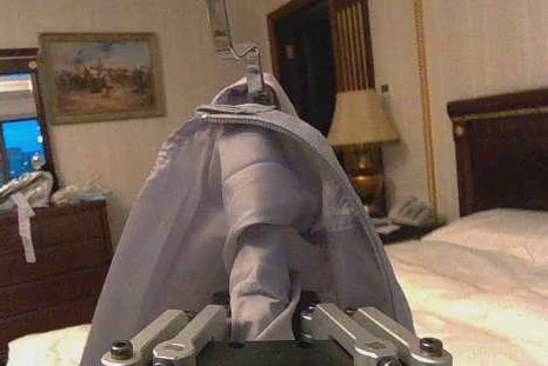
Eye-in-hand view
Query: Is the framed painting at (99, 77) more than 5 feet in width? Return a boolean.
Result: false
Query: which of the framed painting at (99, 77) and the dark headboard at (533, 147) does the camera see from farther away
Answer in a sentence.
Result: In terms of distance to the camera, between the framed painting at (99, 77) and the dark headboard at (533, 147) the larger belongs to the framed painting.
